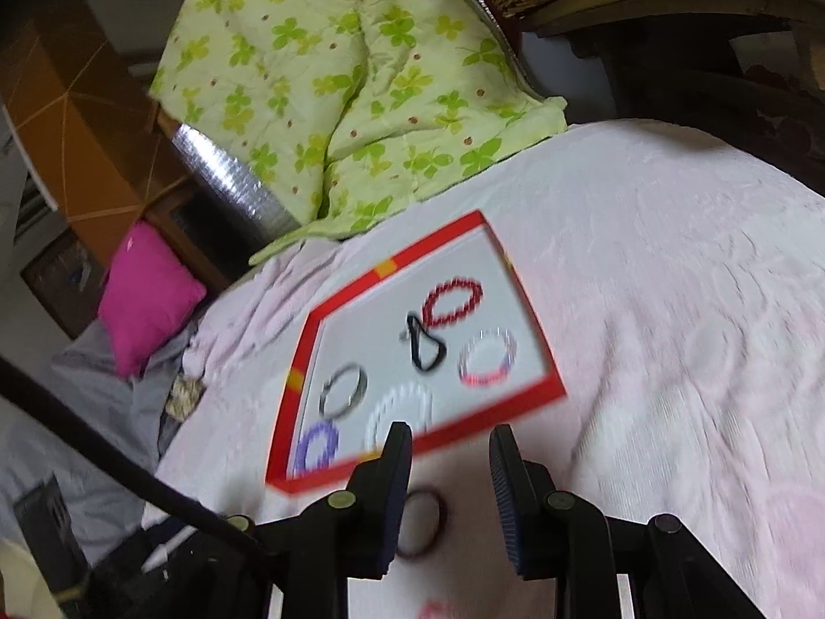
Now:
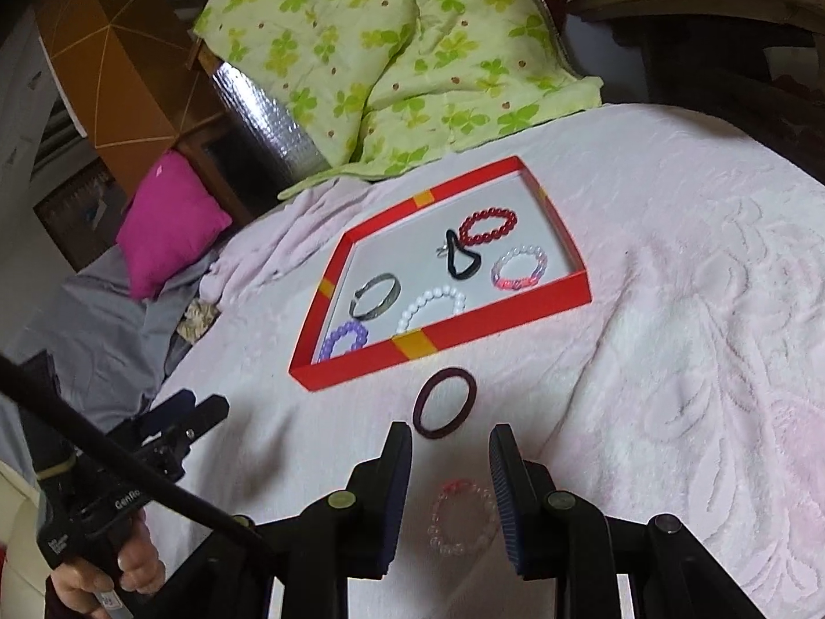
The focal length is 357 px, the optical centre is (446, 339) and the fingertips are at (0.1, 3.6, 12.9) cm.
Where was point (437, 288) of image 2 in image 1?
[402, 385]
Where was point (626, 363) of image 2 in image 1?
[606, 477]
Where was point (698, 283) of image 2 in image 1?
[689, 359]
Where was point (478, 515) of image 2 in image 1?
out of view
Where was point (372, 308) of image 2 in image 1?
[341, 406]
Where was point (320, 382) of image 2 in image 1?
[297, 488]
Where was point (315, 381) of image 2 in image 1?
[292, 487]
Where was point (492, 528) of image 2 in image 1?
out of view
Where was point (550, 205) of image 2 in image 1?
[515, 274]
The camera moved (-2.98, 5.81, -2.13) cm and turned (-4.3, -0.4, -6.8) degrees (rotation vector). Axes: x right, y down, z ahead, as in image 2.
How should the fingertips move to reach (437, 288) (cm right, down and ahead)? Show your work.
In image 1: (402, 385)
Lens distortion: small
Without the rotation = (402, 385) rotated by (4.3, 0.4, 6.8) degrees = (401, 353)
Disparity in y = 353 − 288 = 65 px
Pixels from centre = 353 − 339 = 14 px
Depth = (focal length × move down − pixels from centre × move ahead) ÷ disparity = (357 × 5.81 − 14 × (-2.13)) ÷ 65 = (2074.17 − (-29.82)) ÷ 65 = 2103.99 ÷ 65 = 32.4 cm
Right of the camera = (x − centre x) × depth ÷ focal length = (437 − 446) × 32.4 ÷ 357 = -0.8 cm
Down from the camera = (y − centre y) × depth ÷ focal length = (288 − 339) × 32.4 ÷ 357 = -4.6 cm
From the fingertips = (right, down, depth) − fingertips = (-0.8, -4.6, 32.4) − (0.1, 3.6, 12.9) = (-0.9, -8.2, 19.5) cm
Between the fingers? no
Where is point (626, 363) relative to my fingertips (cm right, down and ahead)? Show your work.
In image 1: (606, 477)
Lens distortion: too large to triangulate
Depth ≈ 20.1 cm
Right of the camera ≈ 11.1 cm
Down from the camera ≈ 1.5 cm
From the fingertips = (right, down, depth) − fingertips = (11.1, 1.5, 20.1) − (0.1, 3.6, 12.9) = (11.0, -2.1, 7.2) cm
Between the fingers? no
